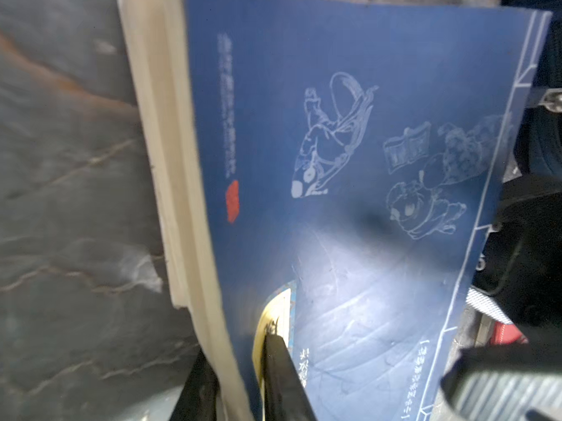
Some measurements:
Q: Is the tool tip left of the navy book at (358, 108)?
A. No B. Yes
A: B. Yes
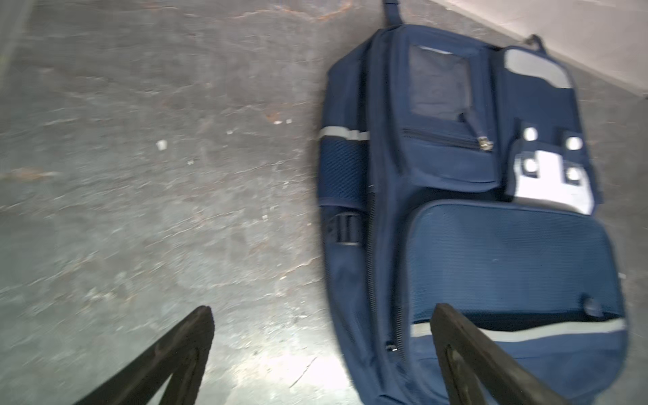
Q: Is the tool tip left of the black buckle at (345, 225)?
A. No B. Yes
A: B. Yes
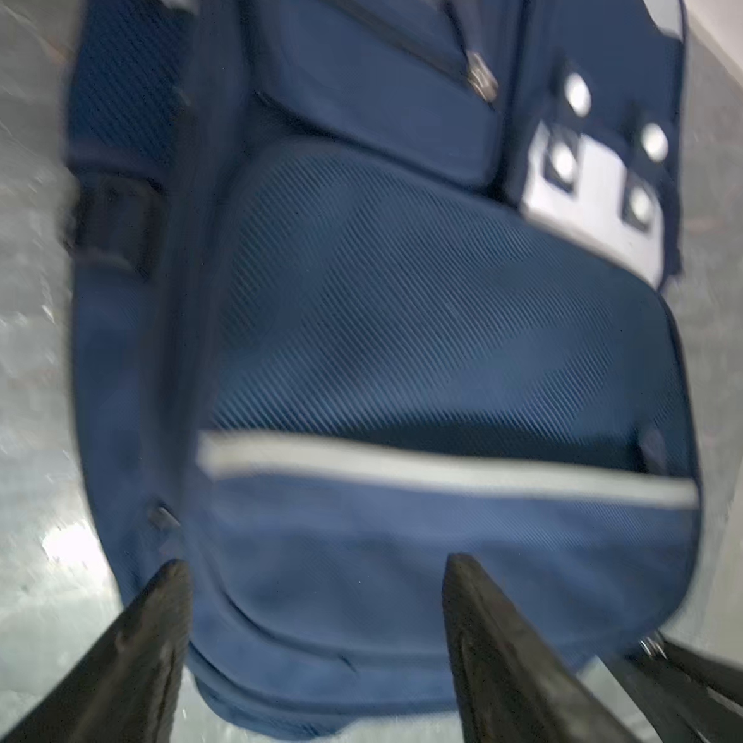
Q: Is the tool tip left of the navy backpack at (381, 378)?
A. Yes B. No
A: A. Yes
